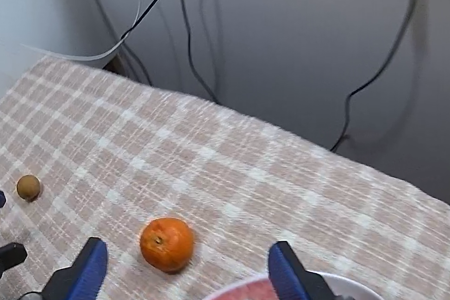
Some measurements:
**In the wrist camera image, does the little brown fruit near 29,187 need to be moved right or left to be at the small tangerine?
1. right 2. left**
1. right

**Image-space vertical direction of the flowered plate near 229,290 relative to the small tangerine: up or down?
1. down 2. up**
1. down

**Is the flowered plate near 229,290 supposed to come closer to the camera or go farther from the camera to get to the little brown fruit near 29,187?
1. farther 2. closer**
1. farther

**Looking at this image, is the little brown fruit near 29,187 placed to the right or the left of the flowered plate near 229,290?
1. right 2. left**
2. left

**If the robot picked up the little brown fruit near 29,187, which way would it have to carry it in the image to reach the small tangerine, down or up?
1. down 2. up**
1. down

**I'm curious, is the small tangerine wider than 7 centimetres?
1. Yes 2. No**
2. No

